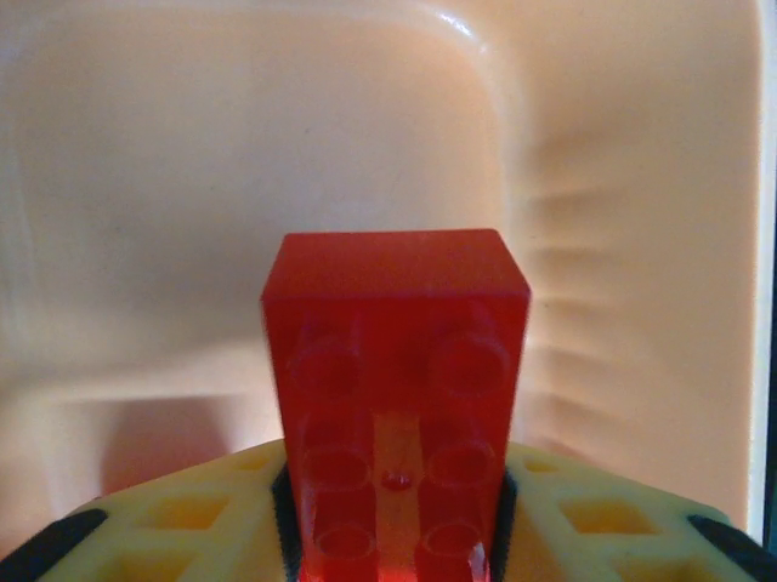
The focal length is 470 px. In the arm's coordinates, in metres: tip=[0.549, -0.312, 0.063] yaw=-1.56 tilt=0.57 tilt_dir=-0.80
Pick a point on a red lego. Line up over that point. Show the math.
Red lego: pixel (395, 327)
Where the gripper would land: (394, 463)
Error right in the picture ≈ -0.014 m
Error up in the picture ≈ 0.033 m
Picture right, in the arm's axes = (cos(yaw), sin(yaw)) = (cos(-1.56), sin(-1.56)) = (0.011, -1.000)
Picture up, in the arm's axes = (-sin(yaw), cos(yaw)) = (1.000, 0.011)
Move = error right · picture right + error up · picture up = -0.014 · (0.011, -1.000) + 0.033 · (1.000, 0.011) = (0.033, 0.014) m
Goal = tip + move = (0.549, -0.312) + (0.033, 0.014) = (0.582, -0.298) m
Length of the move = √(0.033² + 0.014²) = 0.036 m
Lined up before the move (within 0.02 m)? 0.036 ≥ 0.02, so no
